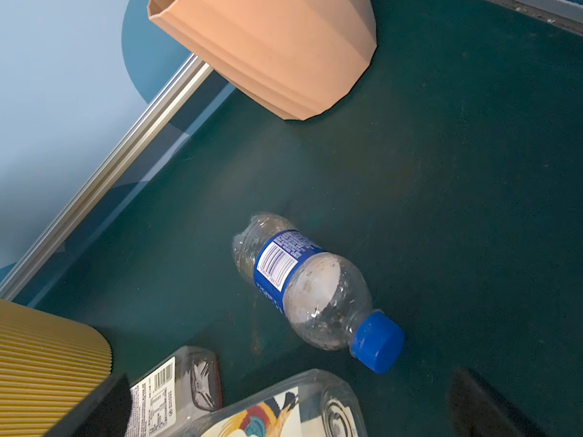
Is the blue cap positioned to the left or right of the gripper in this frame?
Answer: right
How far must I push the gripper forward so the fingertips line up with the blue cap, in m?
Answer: 0.072
